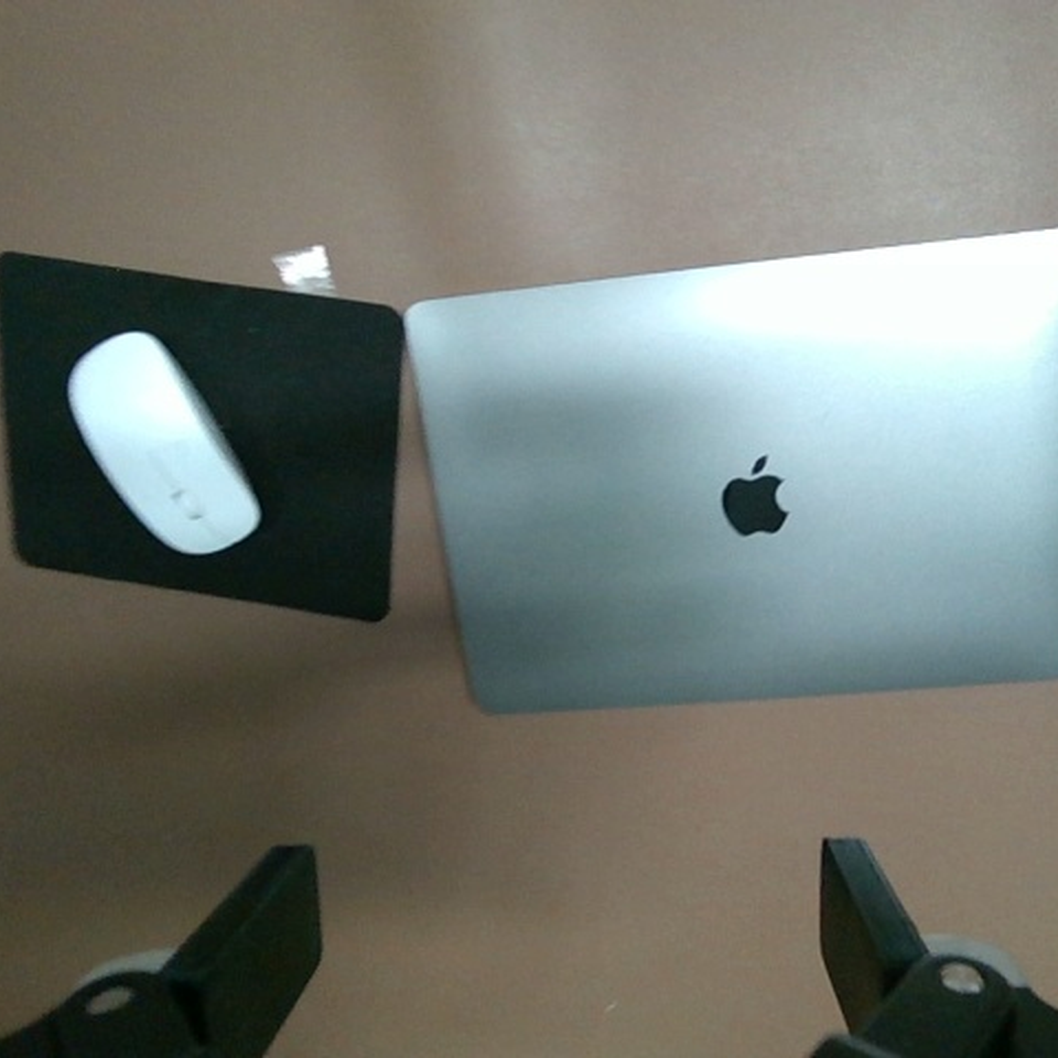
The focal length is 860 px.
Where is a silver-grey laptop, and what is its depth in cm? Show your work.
Position in the image: (618, 424)
Opposite edges: (744, 264), (789, 694)
Size in the image = √((789 − 744)² + (694 − 264)²) = 432 px
True size ≈ 21.0 cm
Depth = focal length × true size / size in the image = 860 × 21.0 / 432 = 41.8 cm
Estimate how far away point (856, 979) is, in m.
0.12
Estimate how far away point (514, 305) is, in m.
0.39
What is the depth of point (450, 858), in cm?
48.5
